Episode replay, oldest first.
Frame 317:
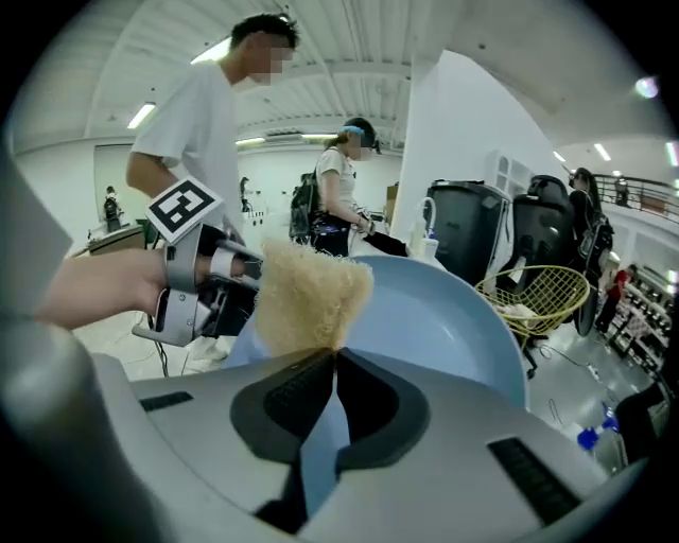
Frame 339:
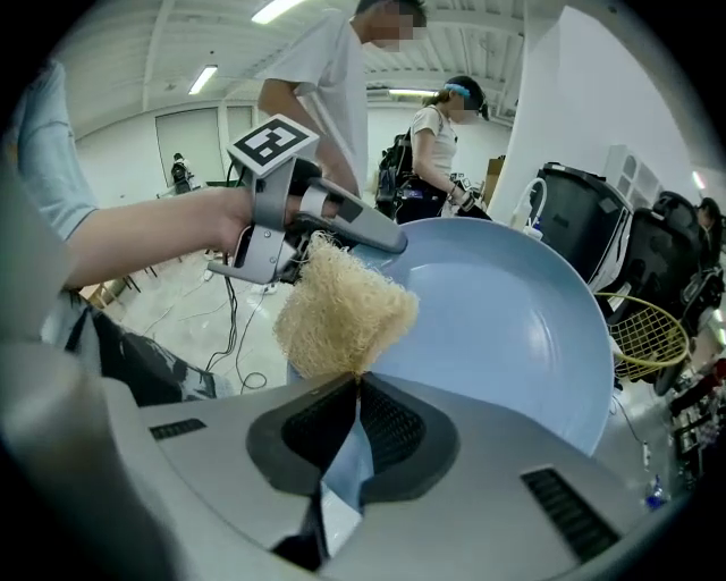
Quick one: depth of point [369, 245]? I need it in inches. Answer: 6
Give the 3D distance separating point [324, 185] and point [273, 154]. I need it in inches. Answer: 2
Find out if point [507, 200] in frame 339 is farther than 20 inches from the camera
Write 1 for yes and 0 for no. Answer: 1
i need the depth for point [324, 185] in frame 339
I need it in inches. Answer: 5
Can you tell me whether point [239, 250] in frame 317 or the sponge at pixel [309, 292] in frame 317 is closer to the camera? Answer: sponge at pixel [309, 292] in frame 317
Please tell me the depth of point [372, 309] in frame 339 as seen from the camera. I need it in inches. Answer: 4
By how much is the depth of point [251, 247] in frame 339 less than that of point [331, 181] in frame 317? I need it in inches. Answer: 29
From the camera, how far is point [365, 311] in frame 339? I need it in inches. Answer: 4
